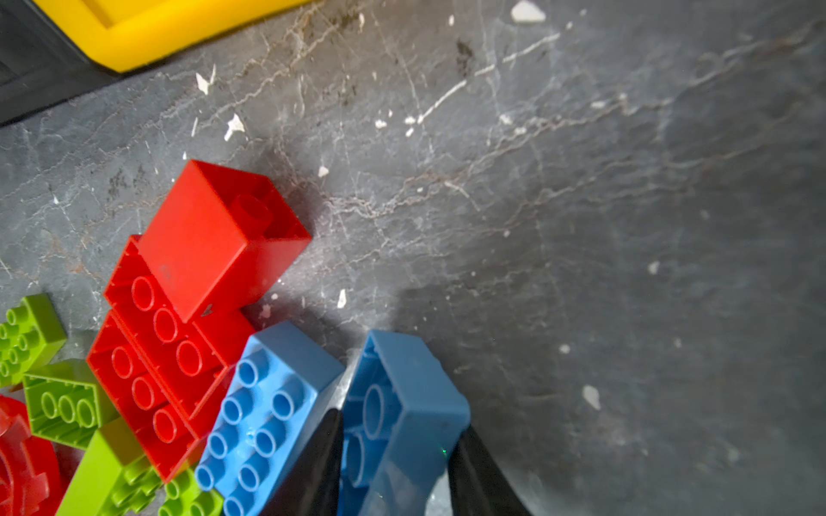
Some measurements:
- Sweeping sideways from the photo's centre, which direction gets you to the edge without ever passing the yellow container at (127, 33), right or left?
[A] right
[B] left
- [A]
- Someone sees this photo directly on a screen. Which half, left or right, should they look at to find the blue lego at (285, 377)?
[A] left
[B] right
- [A]
- Would shoving the blue lego at (285, 377) rightward bring it closer to the middle of the picture?
[A] yes
[B] no
- [A]
